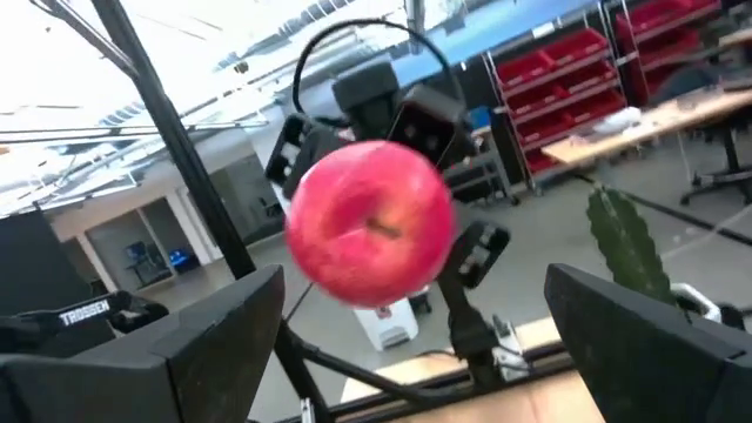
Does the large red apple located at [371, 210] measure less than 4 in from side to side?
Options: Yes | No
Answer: Yes
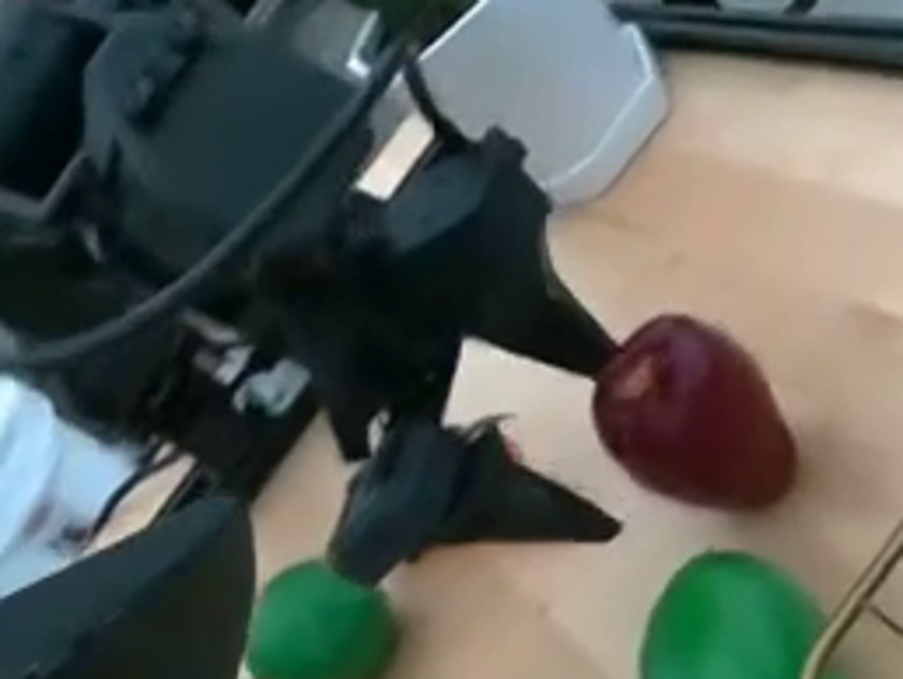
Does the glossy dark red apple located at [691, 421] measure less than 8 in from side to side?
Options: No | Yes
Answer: Yes
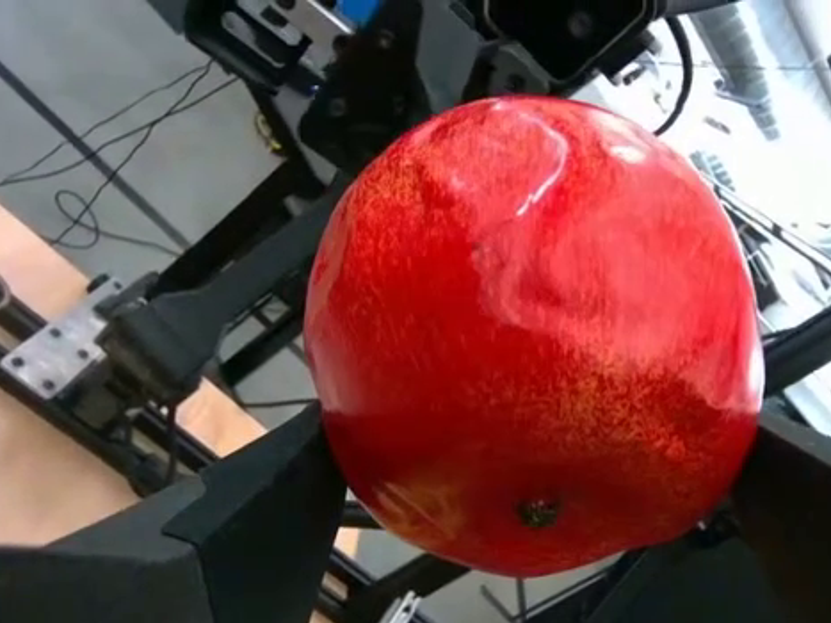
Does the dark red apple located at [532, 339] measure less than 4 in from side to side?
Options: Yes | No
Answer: Yes
